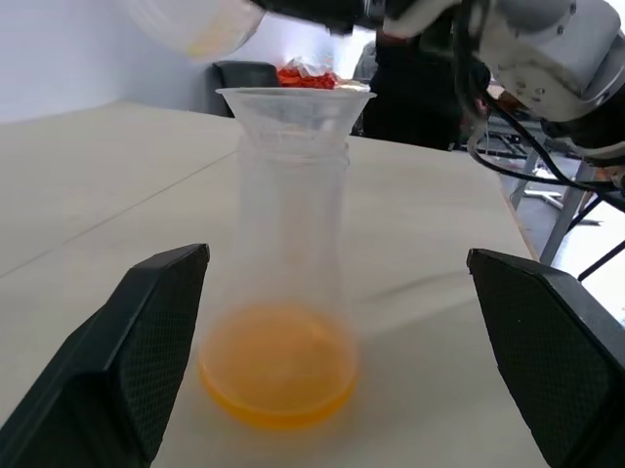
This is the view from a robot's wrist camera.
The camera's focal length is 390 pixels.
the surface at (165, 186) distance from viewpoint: 457 mm.
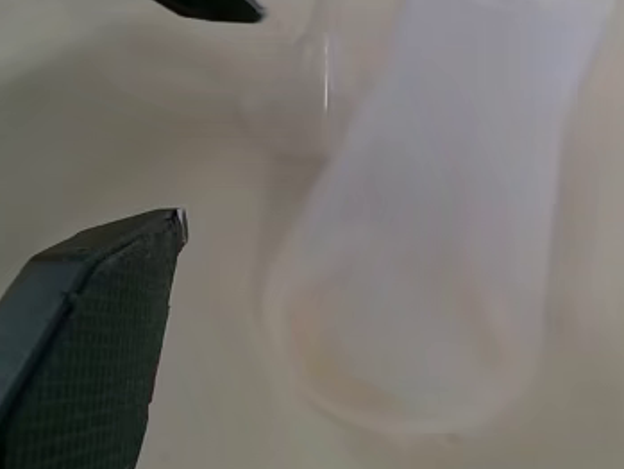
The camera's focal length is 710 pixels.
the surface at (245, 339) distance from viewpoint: 224 mm.
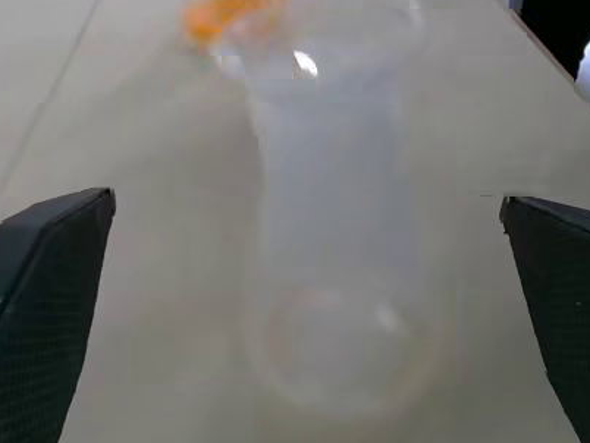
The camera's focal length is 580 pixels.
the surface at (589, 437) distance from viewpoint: 80 mm.
